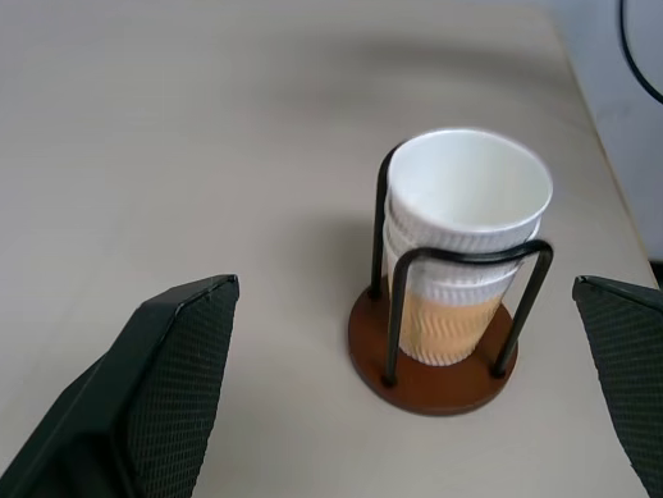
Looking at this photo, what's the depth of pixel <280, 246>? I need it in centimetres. Approx. 35.0 cm
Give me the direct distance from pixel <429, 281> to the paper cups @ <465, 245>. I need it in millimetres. Approx. 27 mm
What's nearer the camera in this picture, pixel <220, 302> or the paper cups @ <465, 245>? Pixel <220, 302>
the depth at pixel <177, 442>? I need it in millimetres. Approx. 72 mm
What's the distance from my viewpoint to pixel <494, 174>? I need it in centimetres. Approx. 24.6 cm
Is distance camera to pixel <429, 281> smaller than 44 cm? Yep
